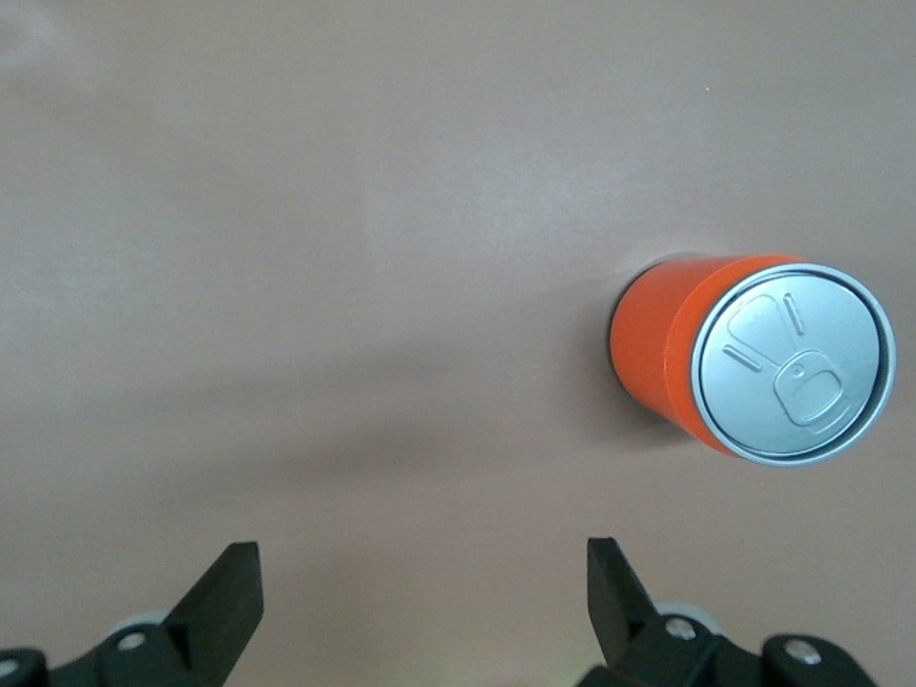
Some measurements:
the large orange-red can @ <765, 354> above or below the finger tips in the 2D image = above
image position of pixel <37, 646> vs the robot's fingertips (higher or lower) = lower
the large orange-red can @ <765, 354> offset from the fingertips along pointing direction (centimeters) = 28
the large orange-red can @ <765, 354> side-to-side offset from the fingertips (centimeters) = 26 to the right
